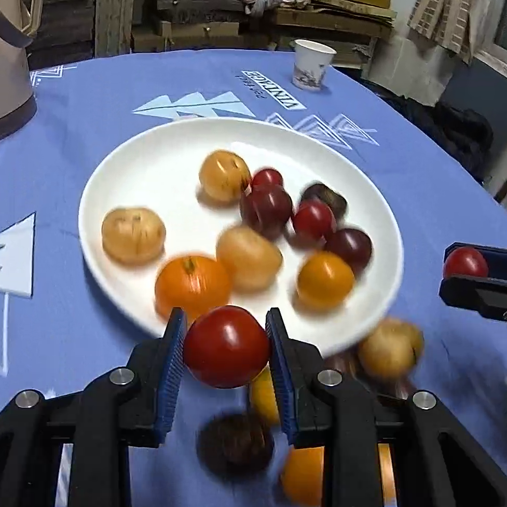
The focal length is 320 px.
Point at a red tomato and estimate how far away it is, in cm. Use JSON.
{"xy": [227, 346], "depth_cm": 10.0}
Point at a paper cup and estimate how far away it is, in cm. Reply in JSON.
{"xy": [311, 65], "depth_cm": 48.3}
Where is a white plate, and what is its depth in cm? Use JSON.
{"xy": [142, 174], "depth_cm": 27.9}
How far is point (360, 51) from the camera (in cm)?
137.7
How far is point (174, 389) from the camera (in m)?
0.086
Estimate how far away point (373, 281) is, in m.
0.222
